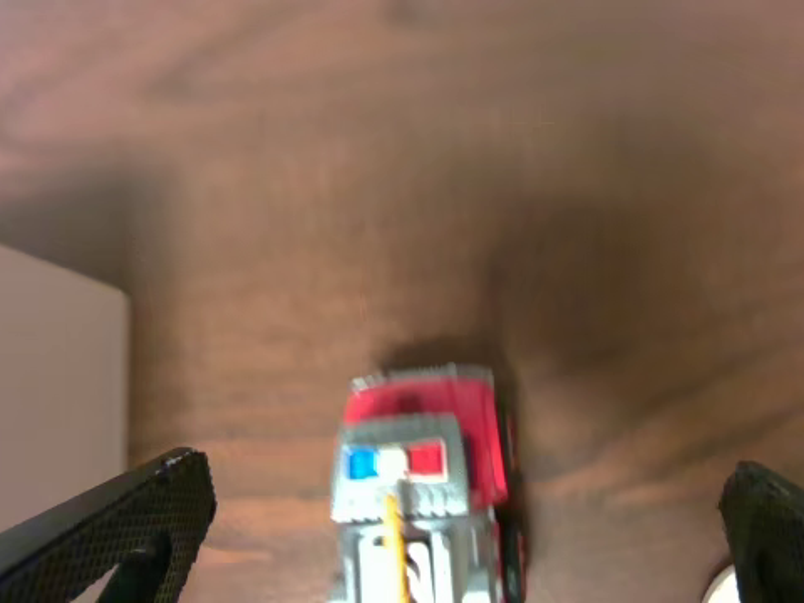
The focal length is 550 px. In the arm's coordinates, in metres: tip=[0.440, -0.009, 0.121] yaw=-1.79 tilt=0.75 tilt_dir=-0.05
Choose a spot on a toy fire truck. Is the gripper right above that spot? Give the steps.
Toy fire truck: at (424, 468)
Going straight down, the gripper lands at: (504, 485)
Offset right in the picture ≈ -0.021 m
Offset up in the picture ≈ 0.005 m
Picture right, in the arm's axes = (cos(yaw), sin(yaw)) = (cos(-1.79), sin(-1.79)) = (-0.217, -0.976)
Picture up, in the arm's axes = (-sin(yaw), cos(yaw)) = (0.976, -0.217)
Move = offset right * picture right + offset up * picture up = -0.021 * (-0.217, -0.976) + 0.005 * (0.976, -0.217) = (0.009, 0.019) m
Target = tip + move = (0.440, -0.009) + (0.009, 0.019) = (0.449, 0.010) m
Distance to move = sqrt(0.009^2 + 0.019^2) = 0.021 m
Lined up (within 0.02 m)? 0.021 >= 0.02, so no
